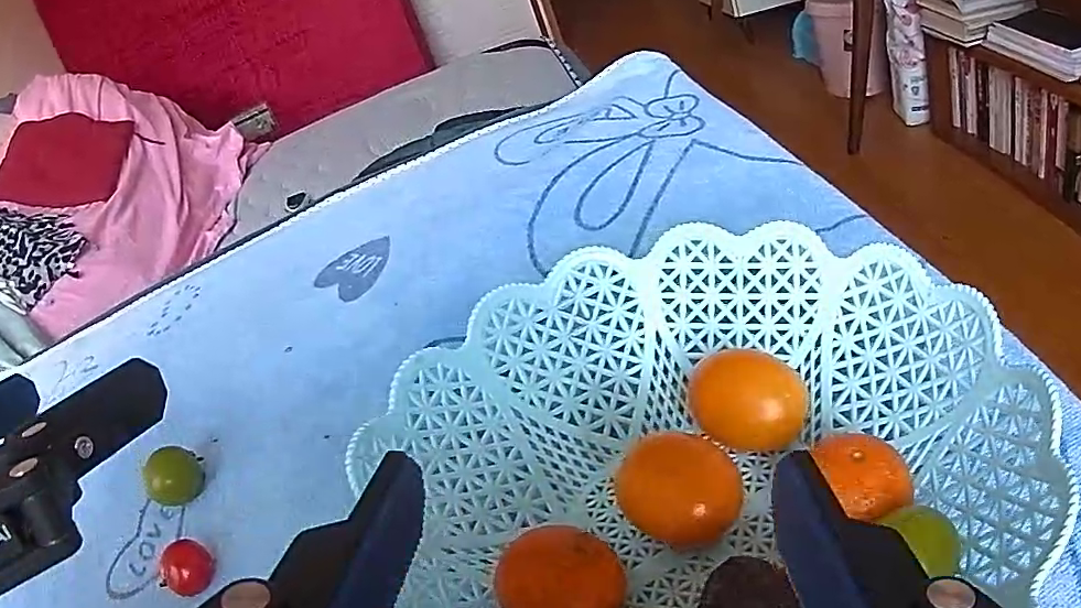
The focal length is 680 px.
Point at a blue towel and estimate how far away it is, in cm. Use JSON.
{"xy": [278, 344], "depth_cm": 41.5}
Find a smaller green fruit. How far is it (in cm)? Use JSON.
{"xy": [932, 538], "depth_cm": 15.5}
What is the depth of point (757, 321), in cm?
26.7
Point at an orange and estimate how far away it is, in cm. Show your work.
Location: (743, 394)
Edge pixels: (689, 381), (805, 419)
Size in the image = sqrt((805 - 689)**2 + (419 - 381)**2) = 122 px
Physical size ~ 4.5 cm
Distance = focal length * physical size / size in the image = 680 * 4.5 / 122 = 25.1 cm
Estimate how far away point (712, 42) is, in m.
2.88
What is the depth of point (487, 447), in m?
0.25
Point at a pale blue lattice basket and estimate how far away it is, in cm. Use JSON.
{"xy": [517, 424], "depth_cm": 25.6}
